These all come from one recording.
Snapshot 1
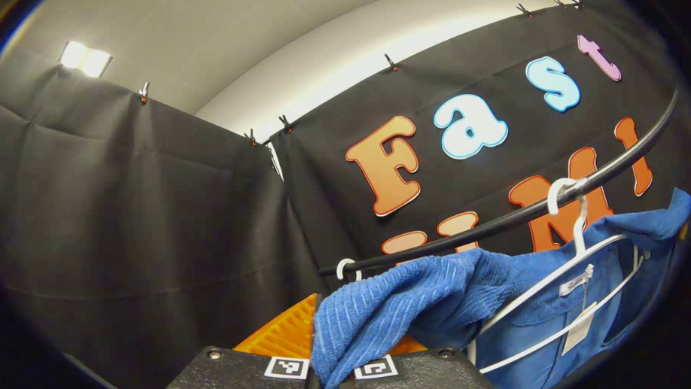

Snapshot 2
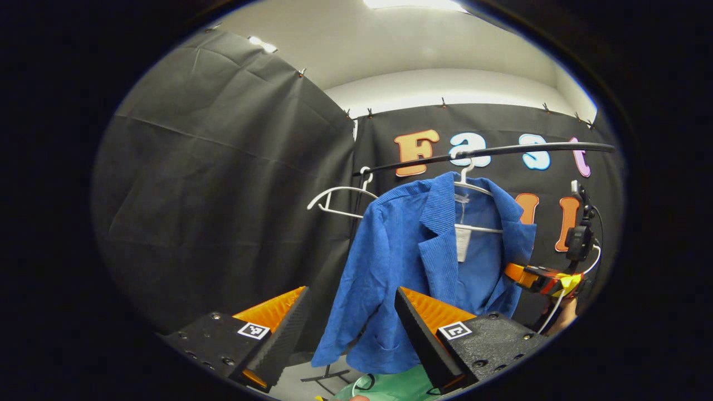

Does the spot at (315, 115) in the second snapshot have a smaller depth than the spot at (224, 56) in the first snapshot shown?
Yes.
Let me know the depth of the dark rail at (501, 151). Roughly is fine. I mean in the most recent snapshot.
271 millimeters.
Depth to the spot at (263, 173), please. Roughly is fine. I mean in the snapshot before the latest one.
1012 millimeters.
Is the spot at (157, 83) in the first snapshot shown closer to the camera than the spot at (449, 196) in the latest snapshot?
No.
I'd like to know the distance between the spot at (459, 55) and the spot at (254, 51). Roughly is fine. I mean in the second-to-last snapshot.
2027 millimeters.
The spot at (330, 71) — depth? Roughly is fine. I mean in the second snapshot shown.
1926 millimeters.
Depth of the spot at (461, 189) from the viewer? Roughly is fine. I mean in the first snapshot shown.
681 millimeters.
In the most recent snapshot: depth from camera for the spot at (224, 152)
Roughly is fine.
473 millimeters.
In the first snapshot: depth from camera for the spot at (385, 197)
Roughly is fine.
805 millimeters.
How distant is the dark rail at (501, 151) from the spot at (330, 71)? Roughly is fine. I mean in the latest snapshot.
2744 millimeters.
